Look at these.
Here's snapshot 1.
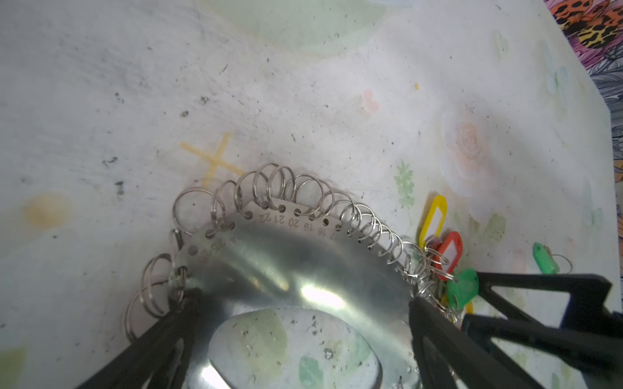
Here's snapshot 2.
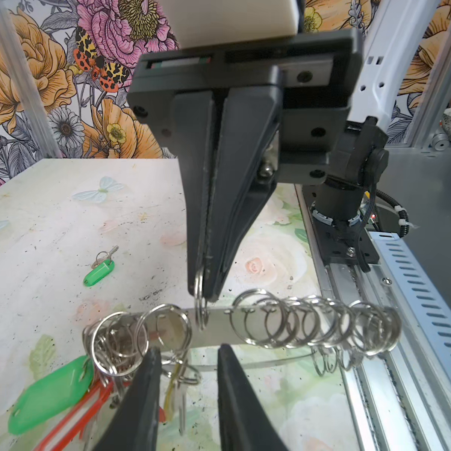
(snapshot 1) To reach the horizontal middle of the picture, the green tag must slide left.
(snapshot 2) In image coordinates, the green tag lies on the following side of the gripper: left.
